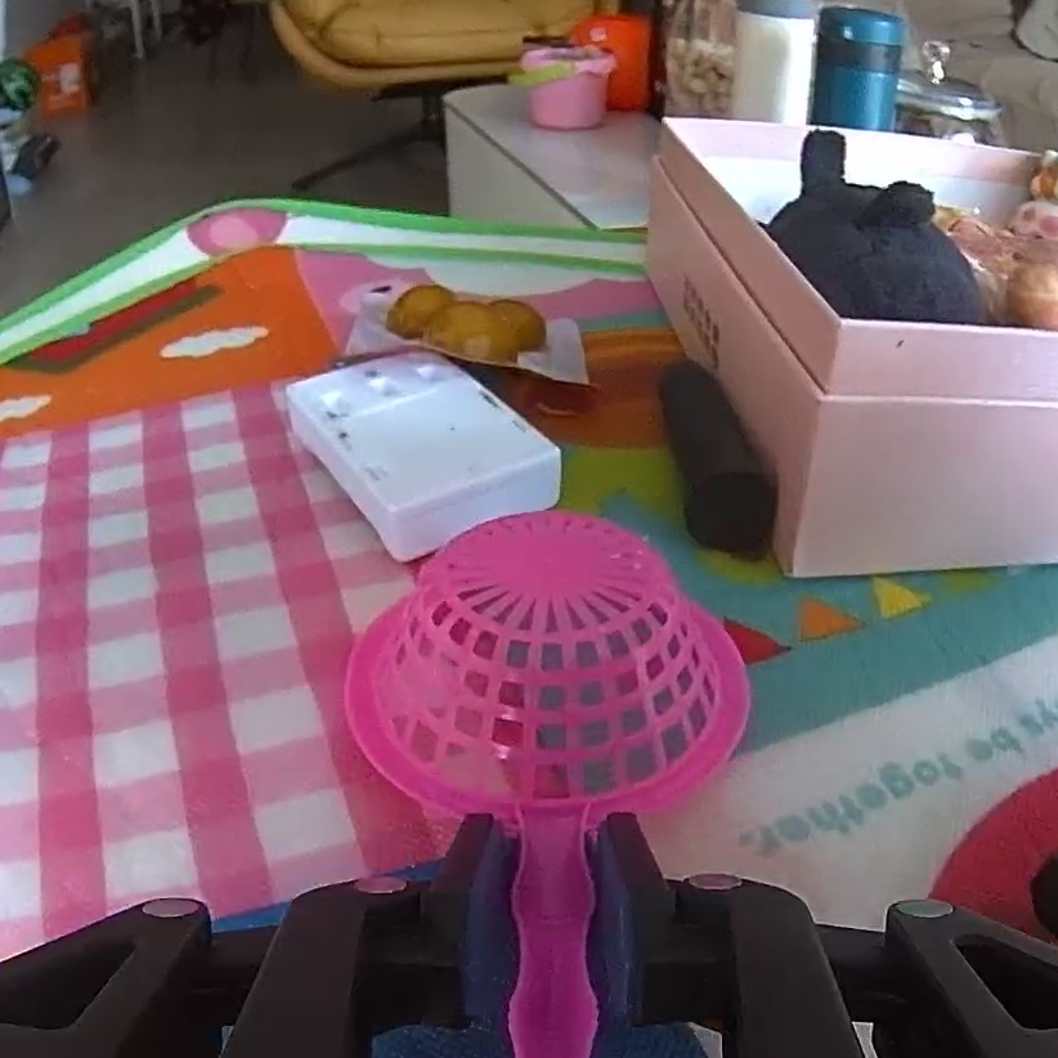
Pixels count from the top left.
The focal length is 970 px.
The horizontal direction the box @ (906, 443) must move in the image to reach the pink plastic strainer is left.
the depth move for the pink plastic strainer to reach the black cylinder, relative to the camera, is farther
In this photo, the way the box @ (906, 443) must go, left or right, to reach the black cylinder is left.
